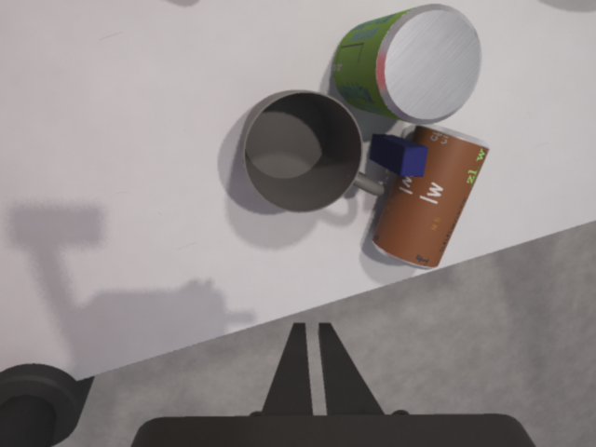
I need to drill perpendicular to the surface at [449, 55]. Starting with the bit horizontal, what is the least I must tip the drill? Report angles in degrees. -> 90
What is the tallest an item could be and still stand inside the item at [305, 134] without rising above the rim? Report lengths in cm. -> 8.0
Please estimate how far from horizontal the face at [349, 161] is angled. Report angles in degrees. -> 88
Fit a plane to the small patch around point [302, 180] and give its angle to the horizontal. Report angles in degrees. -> 83
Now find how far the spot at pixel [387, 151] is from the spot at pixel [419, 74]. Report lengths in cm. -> 9.4
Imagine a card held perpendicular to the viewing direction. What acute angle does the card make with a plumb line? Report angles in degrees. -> 67
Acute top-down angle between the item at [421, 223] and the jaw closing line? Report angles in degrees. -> 73
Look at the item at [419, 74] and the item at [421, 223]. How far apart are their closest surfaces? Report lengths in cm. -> 2.1
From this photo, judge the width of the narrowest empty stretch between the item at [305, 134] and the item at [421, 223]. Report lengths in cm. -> 2.2
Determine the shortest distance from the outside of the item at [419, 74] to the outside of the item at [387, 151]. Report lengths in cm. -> 2.1
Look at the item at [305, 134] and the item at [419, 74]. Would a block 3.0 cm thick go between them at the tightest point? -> No
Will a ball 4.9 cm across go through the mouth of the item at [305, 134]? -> Yes
